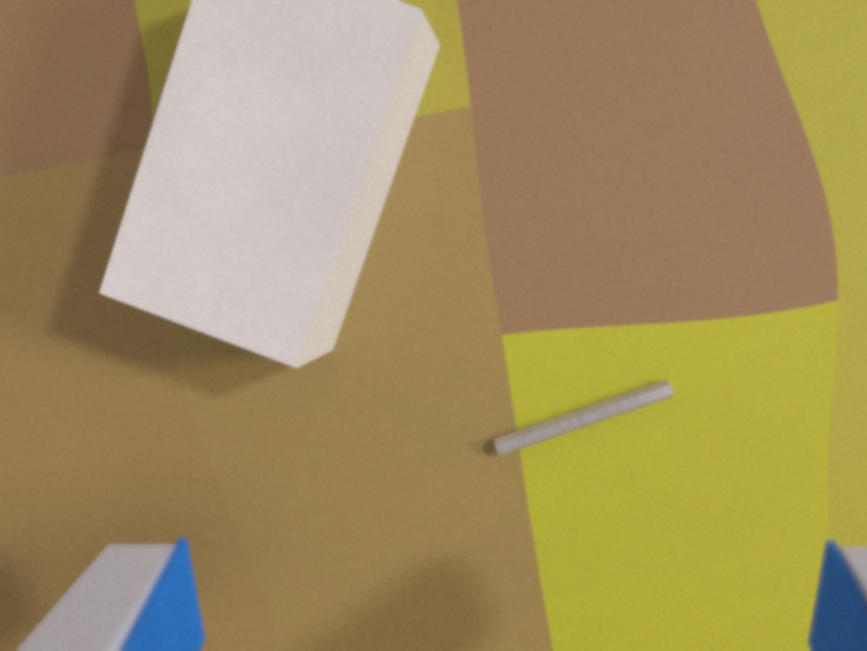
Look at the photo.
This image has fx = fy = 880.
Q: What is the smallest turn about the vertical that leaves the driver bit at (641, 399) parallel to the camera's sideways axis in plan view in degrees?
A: roughly 20°
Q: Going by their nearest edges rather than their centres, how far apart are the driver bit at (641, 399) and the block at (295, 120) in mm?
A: roughly 31 mm
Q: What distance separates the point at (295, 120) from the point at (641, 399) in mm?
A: roughly 70 mm
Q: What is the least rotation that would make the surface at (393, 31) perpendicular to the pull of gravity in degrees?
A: roughly 0°
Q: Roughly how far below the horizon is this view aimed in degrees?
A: roughly 81°
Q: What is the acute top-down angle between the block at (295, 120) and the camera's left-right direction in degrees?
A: roughly 70°
